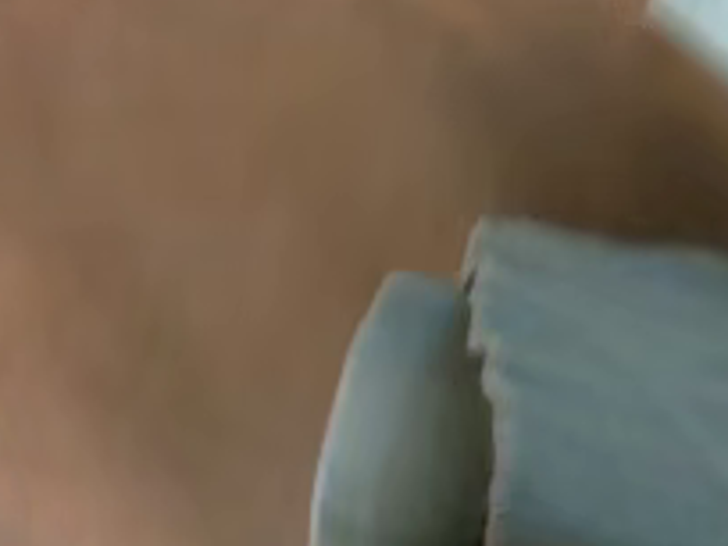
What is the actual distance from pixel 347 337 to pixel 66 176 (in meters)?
0.09

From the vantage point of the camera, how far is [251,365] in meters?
0.33

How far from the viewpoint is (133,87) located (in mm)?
361

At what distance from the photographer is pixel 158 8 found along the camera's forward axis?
0.37m

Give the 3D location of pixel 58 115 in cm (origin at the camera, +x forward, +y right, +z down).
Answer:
(35.7, -8.2, -4.5)

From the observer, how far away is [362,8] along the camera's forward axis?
0.37 m

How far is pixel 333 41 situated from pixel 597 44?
0.08 meters

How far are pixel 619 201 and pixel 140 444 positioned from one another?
15.0 cm

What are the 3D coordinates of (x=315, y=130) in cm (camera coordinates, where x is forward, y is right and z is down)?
(35.6, -1.2, -4.2)

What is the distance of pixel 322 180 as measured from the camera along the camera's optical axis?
351 mm

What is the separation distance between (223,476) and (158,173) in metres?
0.09

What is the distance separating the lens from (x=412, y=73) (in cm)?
36.4

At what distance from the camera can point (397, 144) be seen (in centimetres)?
35.5

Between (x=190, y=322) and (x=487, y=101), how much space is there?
0.356 feet

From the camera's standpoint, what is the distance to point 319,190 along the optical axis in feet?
1.15

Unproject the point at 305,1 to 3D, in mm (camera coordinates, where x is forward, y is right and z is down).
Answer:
(372, -16, -84)

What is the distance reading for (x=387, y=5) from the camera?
372 millimetres
